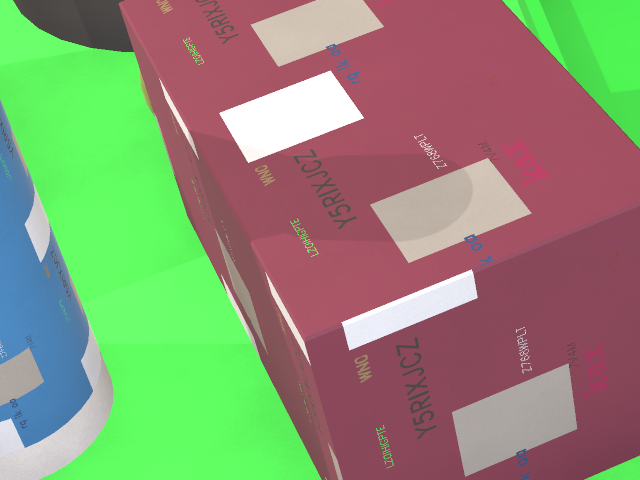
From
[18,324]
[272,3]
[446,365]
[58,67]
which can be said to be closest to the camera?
[446,365]

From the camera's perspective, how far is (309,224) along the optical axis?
1.420ft

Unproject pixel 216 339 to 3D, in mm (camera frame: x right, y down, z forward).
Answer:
(-34, 33, 545)

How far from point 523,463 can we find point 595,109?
100 millimetres

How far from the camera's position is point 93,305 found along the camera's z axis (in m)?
0.570

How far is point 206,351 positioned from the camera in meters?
0.542

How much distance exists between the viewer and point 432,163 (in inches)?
17.40

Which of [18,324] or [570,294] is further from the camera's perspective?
[18,324]

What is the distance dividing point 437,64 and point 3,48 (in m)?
0.288

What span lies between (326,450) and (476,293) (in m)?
0.067

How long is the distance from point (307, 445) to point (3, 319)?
9.7 cm

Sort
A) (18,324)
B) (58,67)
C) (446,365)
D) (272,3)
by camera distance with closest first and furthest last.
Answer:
(446,365), (18,324), (272,3), (58,67)

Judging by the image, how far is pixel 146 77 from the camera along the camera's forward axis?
0.540 meters

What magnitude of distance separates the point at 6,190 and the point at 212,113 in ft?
0.208

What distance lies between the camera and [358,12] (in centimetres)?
50.3

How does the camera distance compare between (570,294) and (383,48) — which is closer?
(570,294)

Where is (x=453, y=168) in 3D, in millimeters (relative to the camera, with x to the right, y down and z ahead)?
(36, -19, 439)

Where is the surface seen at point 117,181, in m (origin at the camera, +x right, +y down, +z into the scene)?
(-0.076, -0.022, 0.620)

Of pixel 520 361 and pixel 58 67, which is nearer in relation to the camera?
pixel 520 361

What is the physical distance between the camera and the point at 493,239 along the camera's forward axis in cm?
41.5

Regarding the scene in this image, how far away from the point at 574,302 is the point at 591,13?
238 mm

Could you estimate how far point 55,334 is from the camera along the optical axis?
493 mm

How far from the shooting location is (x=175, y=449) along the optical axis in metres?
0.512
